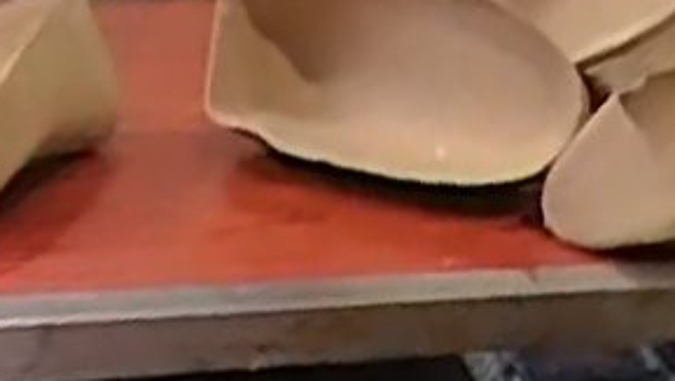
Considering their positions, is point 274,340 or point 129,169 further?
point 129,169

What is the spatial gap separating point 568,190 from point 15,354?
0.253m

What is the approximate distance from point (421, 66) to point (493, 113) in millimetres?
40

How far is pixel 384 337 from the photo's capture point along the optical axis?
593 millimetres

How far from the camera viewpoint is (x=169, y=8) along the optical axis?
1157mm

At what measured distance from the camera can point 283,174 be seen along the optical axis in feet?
2.416

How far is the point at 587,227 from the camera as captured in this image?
0.682 m

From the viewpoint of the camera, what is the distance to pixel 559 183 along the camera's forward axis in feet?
2.178

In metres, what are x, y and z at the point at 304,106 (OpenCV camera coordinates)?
(-0.017, -0.044, 0.805)

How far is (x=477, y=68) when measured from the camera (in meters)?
0.682

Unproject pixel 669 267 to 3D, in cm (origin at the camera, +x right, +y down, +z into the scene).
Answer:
(13.8, 3.2, 64.3)

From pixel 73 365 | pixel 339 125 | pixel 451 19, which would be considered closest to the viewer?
pixel 73 365

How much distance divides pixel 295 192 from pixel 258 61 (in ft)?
0.311

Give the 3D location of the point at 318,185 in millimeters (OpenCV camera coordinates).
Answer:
(-9, -2, 727)

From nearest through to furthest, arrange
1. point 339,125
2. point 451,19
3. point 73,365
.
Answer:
point 73,365 → point 451,19 → point 339,125

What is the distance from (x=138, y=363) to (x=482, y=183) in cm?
21.5

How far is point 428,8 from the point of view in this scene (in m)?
0.676

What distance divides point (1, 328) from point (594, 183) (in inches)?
10.65

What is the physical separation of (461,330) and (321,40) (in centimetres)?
21.8

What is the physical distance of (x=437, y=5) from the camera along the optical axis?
67.0cm

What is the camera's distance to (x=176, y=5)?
1.186 meters

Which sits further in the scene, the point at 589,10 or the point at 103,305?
the point at 589,10

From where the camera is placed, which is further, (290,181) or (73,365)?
(290,181)
